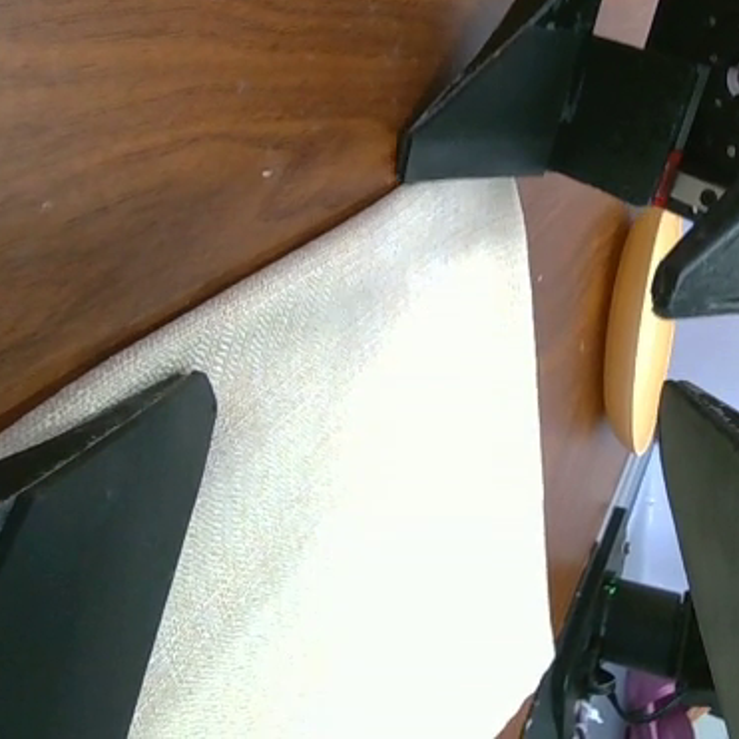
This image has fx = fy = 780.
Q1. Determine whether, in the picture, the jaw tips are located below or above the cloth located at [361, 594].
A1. above

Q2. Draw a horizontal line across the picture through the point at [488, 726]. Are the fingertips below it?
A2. no

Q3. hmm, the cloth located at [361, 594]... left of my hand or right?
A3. left

